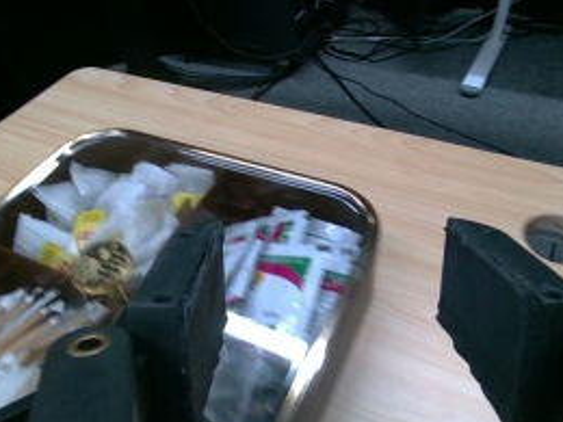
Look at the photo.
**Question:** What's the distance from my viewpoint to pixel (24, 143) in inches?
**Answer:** 19.0

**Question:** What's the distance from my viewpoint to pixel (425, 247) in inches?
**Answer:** 13.8

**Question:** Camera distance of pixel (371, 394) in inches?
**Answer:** 10.9

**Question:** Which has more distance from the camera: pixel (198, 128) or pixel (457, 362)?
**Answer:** pixel (198, 128)

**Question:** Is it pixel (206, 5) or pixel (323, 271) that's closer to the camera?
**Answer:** pixel (323, 271)

